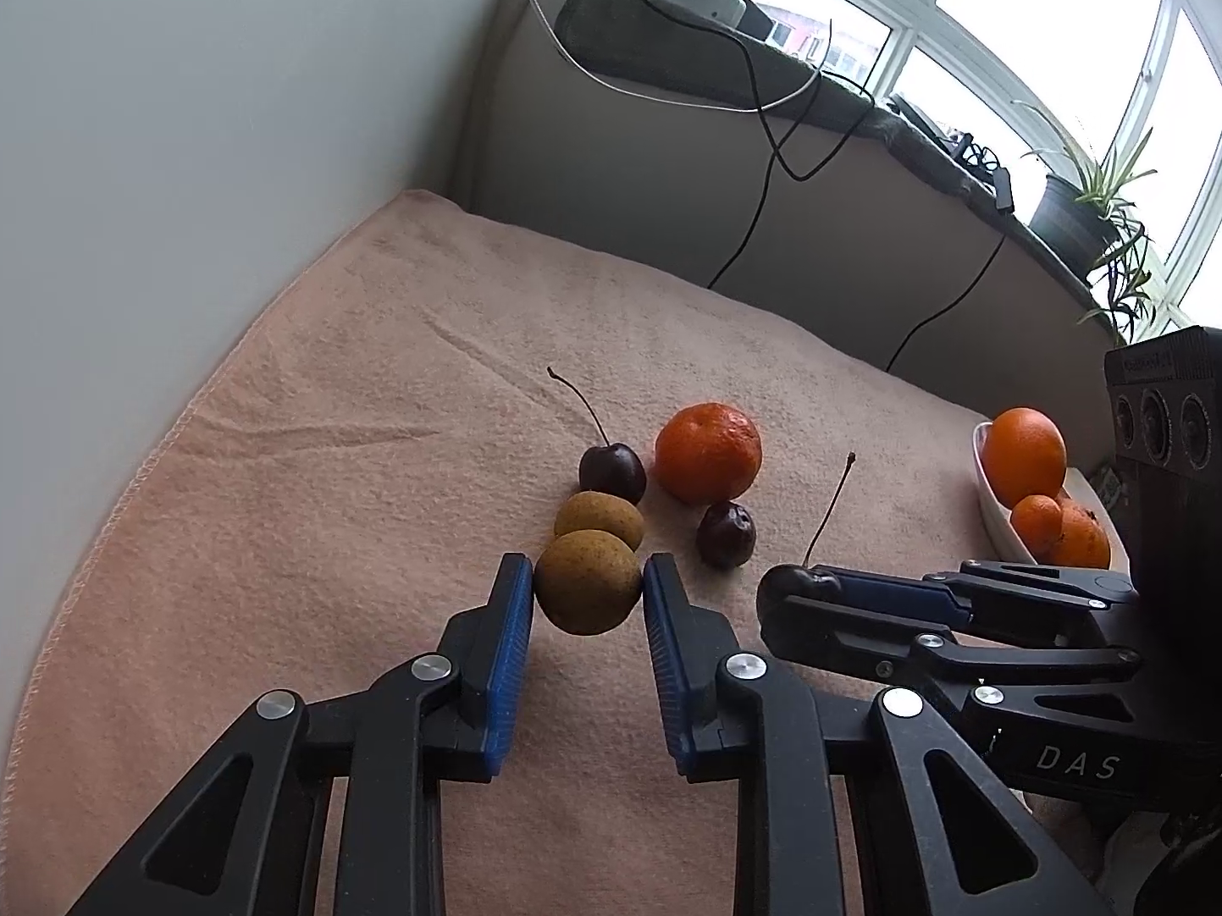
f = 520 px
Hit the white dish @ 990,515 sideways toward the farthest side edge of the frame. Which way is that, right or left?
Left
If the camera swivels sideways, in which direction, left or right, is the pink towel @ 302,465 lost before it is ever centred?
Right
